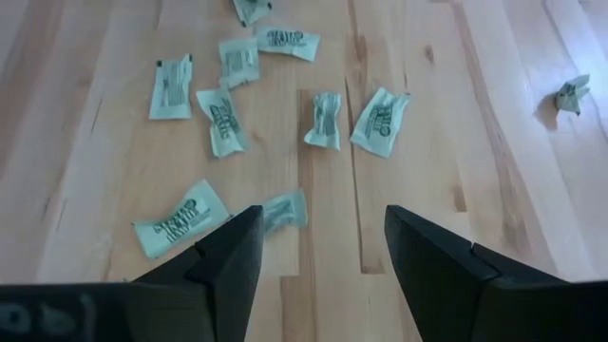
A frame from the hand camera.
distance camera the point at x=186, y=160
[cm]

24.1 cm

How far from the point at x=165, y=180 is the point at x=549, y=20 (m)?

0.406 m

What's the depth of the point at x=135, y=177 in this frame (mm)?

234 mm

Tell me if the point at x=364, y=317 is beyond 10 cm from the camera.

yes

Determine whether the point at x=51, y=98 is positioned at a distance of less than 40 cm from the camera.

yes

